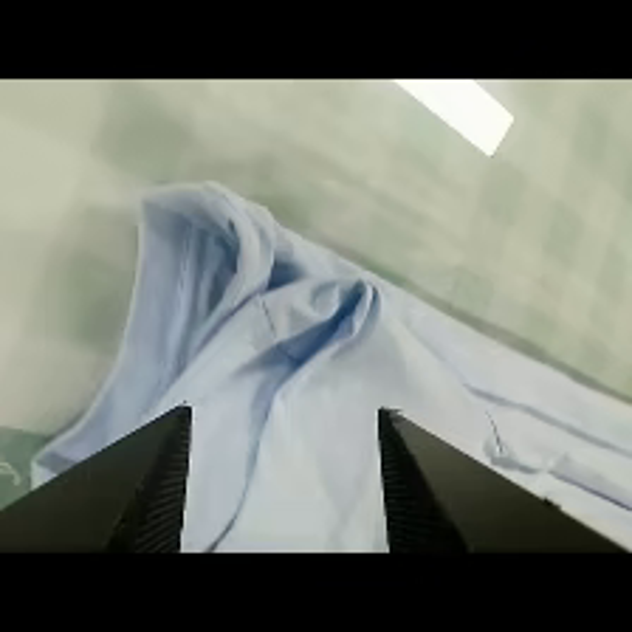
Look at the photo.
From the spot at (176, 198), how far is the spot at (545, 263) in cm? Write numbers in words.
Twenty-eight centimetres.
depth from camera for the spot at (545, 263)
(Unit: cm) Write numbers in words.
Forty-six centimetres.
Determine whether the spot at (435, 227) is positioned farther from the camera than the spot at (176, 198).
Yes.
